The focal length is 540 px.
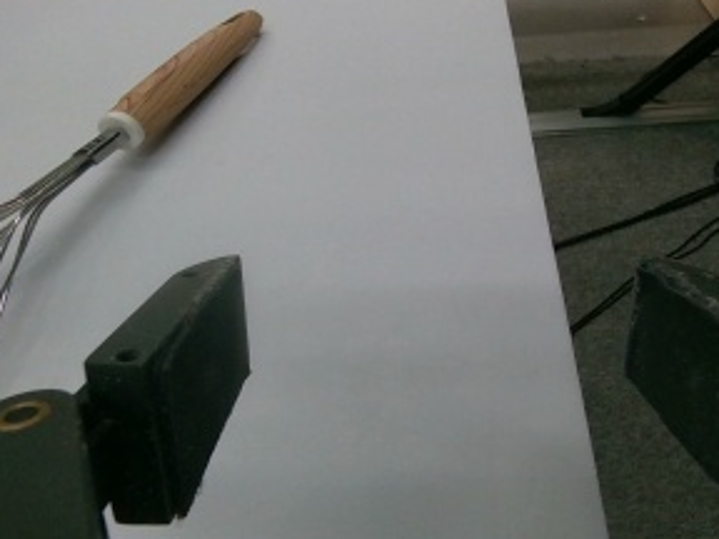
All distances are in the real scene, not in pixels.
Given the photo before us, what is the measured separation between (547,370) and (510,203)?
65 mm

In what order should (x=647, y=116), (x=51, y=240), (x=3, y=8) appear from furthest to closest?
(x=647, y=116) → (x=3, y=8) → (x=51, y=240)

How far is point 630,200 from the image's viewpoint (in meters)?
1.14

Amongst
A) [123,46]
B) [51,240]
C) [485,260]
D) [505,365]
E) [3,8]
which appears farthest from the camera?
[3,8]

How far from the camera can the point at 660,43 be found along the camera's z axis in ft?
4.90

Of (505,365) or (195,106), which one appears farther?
(195,106)

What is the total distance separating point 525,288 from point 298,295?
0.07 meters

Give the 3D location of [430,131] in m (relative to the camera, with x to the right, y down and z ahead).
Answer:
(0.029, -0.056, 0.215)

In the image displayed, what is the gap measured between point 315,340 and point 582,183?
1189 mm

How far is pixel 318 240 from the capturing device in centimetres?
18.3

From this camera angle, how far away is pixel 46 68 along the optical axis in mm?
323

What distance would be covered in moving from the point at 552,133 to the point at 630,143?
0.19m

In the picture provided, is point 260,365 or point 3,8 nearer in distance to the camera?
point 260,365

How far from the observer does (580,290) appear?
101.6cm

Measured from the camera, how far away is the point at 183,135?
0.24 m

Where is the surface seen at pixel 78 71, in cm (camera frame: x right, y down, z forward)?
(-15.8, -11.2, 31.3)

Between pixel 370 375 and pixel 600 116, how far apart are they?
139.8 cm

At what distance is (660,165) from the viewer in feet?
3.91

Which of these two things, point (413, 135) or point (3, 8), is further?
point (3, 8)

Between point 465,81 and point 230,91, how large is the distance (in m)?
0.11

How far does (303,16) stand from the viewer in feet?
1.02

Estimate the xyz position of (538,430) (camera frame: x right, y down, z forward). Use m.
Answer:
(0.043, 0.039, 0.129)

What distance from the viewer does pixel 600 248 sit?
3.511 ft
